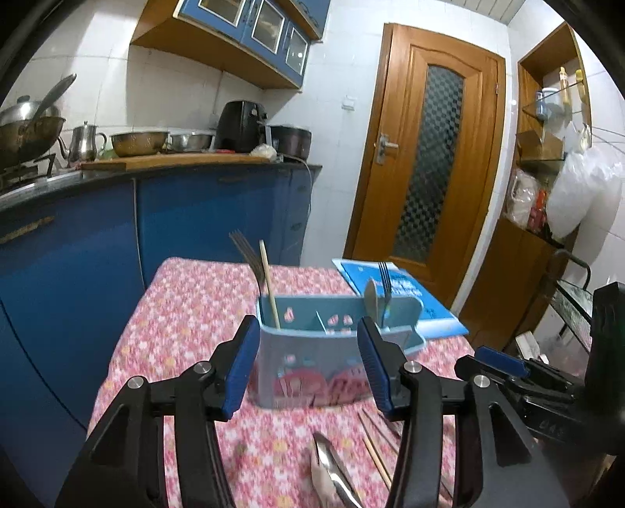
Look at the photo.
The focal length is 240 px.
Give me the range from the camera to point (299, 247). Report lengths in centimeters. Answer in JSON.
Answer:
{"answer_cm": 164.3}
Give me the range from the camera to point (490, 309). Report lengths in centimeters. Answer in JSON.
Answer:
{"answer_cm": 104.9}
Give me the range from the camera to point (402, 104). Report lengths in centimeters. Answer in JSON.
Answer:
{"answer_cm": 110.1}
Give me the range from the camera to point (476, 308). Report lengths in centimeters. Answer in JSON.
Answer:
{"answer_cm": 119.2}
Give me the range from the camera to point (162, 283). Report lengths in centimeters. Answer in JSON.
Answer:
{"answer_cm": 37.4}
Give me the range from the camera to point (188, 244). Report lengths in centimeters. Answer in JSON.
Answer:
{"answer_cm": 63.2}
